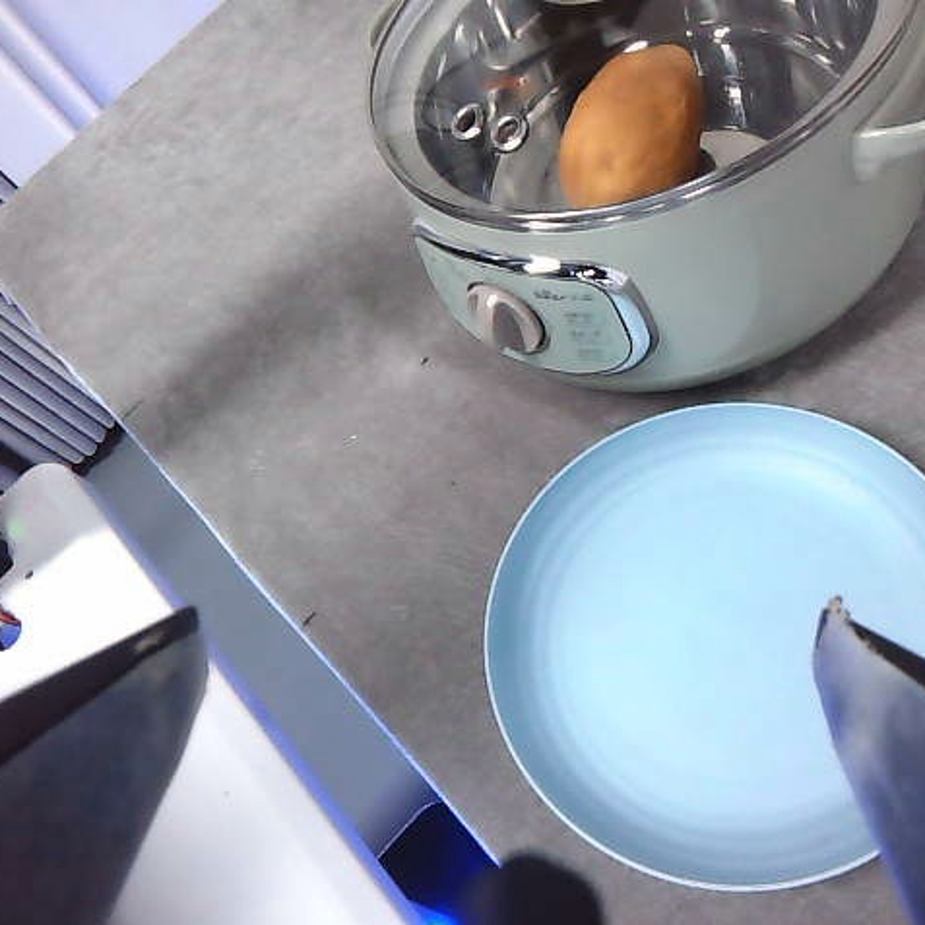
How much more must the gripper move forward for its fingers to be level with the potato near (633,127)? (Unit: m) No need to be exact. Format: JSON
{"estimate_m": 0.30}
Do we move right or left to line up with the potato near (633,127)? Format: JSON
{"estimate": "right"}
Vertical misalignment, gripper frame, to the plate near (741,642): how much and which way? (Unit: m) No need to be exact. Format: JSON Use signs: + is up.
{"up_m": -0.13}
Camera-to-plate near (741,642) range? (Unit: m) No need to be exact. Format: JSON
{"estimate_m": 0.36}
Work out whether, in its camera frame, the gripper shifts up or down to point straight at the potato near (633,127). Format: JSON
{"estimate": "up"}
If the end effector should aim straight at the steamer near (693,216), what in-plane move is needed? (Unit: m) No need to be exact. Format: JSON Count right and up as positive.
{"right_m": 0.07, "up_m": 0.04}
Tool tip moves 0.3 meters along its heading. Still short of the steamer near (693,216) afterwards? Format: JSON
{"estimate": false}
